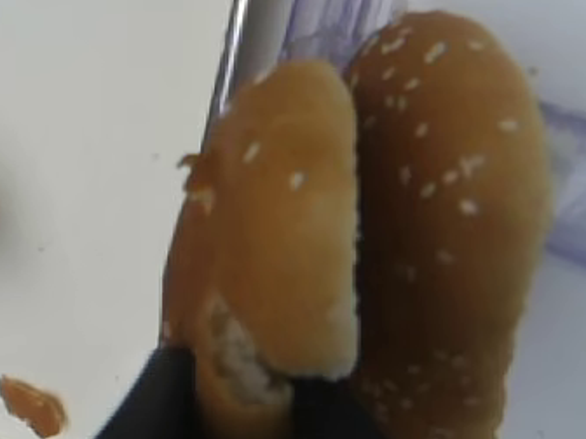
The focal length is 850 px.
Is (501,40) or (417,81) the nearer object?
(417,81)

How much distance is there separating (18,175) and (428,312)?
15.2cm

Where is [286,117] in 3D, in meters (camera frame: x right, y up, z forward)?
(-0.001, 0.012, 0.102)

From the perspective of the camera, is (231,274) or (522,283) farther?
(522,283)

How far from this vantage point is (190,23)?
21.0 cm

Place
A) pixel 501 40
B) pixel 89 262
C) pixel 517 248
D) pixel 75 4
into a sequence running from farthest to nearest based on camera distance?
pixel 89 262 > pixel 75 4 > pixel 501 40 > pixel 517 248

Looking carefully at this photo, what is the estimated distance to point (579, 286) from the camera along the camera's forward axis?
205 mm

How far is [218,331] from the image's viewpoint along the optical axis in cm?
9.9

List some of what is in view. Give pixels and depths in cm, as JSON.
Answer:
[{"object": "bun halves", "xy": [265, 229], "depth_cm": 9.6}]

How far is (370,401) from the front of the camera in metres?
0.148

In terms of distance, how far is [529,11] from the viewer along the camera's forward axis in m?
0.186

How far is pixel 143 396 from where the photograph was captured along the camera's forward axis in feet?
0.331

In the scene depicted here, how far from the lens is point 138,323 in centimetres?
24.9

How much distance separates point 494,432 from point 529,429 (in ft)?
0.265

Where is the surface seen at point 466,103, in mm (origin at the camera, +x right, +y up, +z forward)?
(27, 18, 133)

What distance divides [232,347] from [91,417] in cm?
18.6

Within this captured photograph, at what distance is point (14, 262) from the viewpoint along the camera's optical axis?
10.07 inches
